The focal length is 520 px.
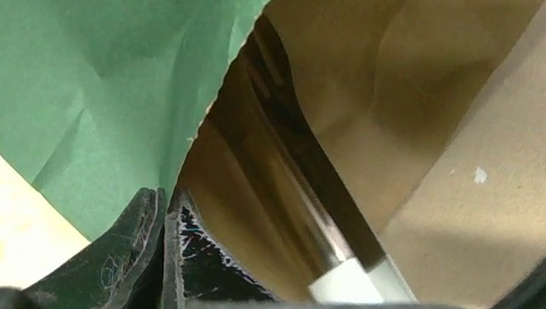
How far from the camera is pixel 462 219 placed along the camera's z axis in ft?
0.81

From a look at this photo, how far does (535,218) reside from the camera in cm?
24.1

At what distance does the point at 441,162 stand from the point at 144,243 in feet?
0.60

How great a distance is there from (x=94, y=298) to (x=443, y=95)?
0.21m

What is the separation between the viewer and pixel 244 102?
0.826 ft

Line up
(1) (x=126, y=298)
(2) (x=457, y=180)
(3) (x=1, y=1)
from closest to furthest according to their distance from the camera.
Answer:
1. (1) (x=126, y=298)
2. (3) (x=1, y=1)
3. (2) (x=457, y=180)

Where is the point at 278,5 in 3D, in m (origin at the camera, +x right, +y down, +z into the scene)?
(0.002, -0.077, 0.267)

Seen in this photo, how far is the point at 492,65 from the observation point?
0.25 m

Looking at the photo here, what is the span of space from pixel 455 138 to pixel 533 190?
0.122 feet

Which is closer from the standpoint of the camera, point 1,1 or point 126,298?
point 126,298

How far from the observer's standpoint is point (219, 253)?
0.10m

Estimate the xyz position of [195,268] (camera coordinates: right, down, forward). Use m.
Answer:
(-0.013, 0.019, 0.087)

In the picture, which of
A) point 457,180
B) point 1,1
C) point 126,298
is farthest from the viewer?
point 457,180

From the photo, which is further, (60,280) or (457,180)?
(457,180)

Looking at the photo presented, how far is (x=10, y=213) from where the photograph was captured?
1.015ft

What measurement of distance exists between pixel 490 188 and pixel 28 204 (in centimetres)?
25.4

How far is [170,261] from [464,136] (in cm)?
19.1

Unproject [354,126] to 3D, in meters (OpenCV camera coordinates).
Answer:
(0.038, -0.014, 0.262)

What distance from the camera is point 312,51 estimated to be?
0.878 ft

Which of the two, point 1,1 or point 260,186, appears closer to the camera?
point 1,1

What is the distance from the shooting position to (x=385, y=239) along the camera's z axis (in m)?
0.26

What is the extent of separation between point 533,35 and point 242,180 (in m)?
0.15

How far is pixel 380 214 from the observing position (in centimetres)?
25.6
